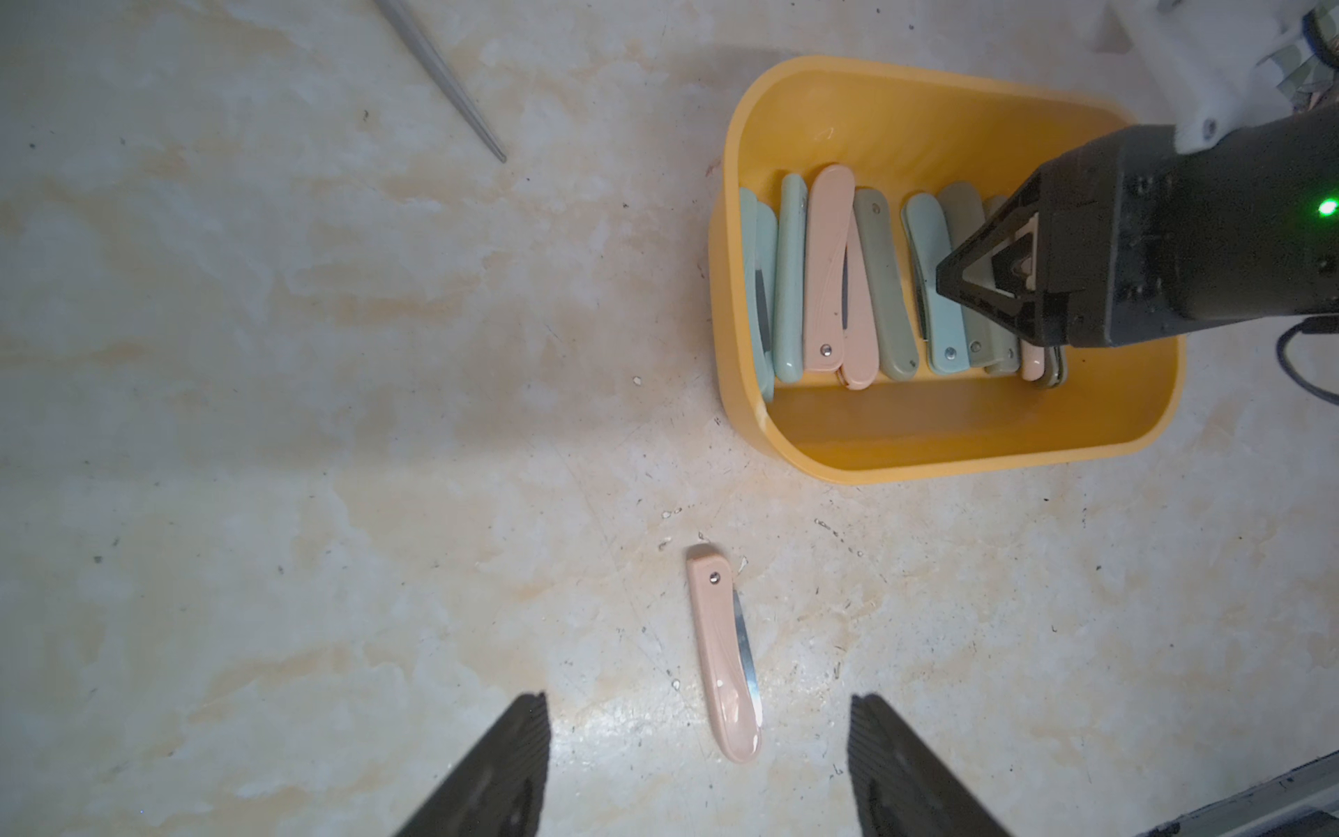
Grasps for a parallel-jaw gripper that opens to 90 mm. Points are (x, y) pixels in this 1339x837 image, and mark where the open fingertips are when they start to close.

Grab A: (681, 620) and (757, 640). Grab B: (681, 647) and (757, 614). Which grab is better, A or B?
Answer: B

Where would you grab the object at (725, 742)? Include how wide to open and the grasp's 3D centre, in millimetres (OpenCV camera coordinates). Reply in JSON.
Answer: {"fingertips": [[682, 705], [771, 644]], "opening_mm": 53, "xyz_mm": [26, 115, 236]}

